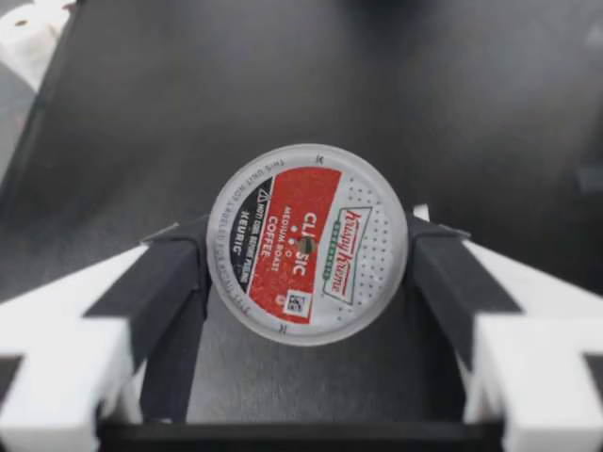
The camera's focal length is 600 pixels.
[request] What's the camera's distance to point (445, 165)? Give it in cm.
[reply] About 39.6 cm from the camera.
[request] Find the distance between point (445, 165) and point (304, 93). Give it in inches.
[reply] Around 5.0 in, point to point.
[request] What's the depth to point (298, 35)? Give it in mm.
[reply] The camera is 502 mm from point (298, 35).
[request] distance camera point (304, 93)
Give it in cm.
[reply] About 45.9 cm from the camera.
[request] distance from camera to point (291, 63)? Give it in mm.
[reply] Around 482 mm.
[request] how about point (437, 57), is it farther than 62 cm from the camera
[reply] No
